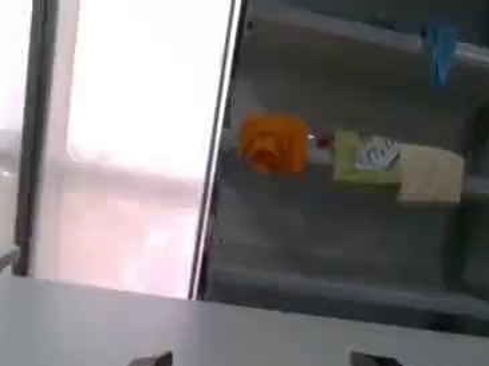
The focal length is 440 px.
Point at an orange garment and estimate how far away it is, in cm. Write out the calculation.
Position in the image: (271, 140)
Opposite edges: (236, 144), (307, 144)
Apparent span = 307 - 236 = 71 px
Physical span ≈ 18.7 cm
Distance from the camera = focal length × physical span / apparent span = 440 × 18.7 / 71 = 115.9 cm
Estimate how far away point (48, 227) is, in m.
1.77
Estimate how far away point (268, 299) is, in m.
1.58
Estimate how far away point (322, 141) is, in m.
1.23
